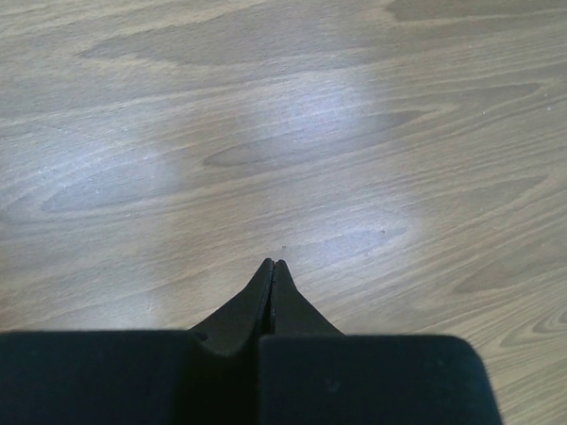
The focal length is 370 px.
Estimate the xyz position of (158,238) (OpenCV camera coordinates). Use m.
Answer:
(-0.078, 0.017, 0.231)

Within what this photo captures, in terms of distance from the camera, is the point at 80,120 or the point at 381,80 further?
the point at 381,80

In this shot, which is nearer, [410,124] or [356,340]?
[356,340]

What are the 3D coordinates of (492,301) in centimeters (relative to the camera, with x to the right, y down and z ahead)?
(17.6, 7.4, 30.3)

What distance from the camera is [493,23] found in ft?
0.862

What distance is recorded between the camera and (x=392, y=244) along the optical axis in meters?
0.271

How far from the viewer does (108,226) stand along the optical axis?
0.223 metres

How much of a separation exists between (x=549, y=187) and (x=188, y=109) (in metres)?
0.289

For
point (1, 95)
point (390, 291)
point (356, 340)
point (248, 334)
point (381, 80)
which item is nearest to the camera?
point (356, 340)

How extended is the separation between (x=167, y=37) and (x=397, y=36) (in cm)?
14.8

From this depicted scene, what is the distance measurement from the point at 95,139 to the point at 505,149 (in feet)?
0.945

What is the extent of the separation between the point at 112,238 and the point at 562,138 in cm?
34.5

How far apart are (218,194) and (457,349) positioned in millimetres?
213

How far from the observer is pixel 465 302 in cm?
29.6

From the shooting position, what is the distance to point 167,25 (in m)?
0.214

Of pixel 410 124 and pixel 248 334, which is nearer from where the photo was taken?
pixel 248 334

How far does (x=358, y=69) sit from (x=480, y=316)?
0.731 ft

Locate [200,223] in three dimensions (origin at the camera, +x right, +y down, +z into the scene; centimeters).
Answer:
(-5.3, 0.7, 23.6)

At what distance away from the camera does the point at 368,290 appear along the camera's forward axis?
273 millimetres

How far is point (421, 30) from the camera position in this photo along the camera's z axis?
250mm

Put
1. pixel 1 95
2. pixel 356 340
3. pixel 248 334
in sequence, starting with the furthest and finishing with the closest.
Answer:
pixel 1 95, pixel 248 334, pixel 356 340

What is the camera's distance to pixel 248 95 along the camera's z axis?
0.756ft

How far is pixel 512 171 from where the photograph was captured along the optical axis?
287 mm
